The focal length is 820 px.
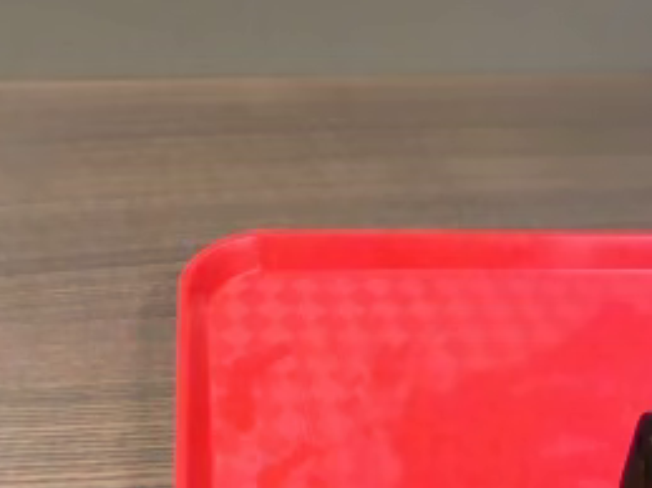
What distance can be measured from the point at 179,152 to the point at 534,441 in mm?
276

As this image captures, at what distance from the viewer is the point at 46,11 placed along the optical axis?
554 millimetres

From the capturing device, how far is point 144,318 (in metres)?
0.376

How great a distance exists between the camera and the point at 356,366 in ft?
1.188

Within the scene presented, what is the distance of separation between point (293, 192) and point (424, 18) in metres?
0.221

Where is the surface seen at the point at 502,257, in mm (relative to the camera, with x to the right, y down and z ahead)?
(87, 6, 429)

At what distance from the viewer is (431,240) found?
0.422 meters

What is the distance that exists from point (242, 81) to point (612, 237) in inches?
11.31

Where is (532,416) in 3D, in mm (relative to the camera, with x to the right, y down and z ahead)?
(81, 69, 350)

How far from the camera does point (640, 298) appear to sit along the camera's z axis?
423 millimetres

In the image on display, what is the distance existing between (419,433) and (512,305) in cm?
10.1

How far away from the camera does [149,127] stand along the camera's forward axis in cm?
53.4

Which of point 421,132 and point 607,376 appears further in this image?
point 421,132

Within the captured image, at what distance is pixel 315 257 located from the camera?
0.414 meters

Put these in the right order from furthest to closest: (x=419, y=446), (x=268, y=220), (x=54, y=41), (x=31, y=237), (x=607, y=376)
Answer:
(x=54, y=41) → (x=268, y=220) → (x=31, y=237) → (x=607, y=376) → (x=419, y=446)

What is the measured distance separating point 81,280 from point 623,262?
0.899ft

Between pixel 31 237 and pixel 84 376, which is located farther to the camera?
pixel 31 237

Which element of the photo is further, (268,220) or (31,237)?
(268,220)

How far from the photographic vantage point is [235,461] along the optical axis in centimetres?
31.2

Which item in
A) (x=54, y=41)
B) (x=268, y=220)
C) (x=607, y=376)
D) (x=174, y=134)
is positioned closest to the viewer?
(x=607, y=376)

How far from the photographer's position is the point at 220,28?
1.941 ft

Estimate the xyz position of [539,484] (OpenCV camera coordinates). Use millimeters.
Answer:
(77, 88, 323)

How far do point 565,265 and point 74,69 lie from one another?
368 millimetres
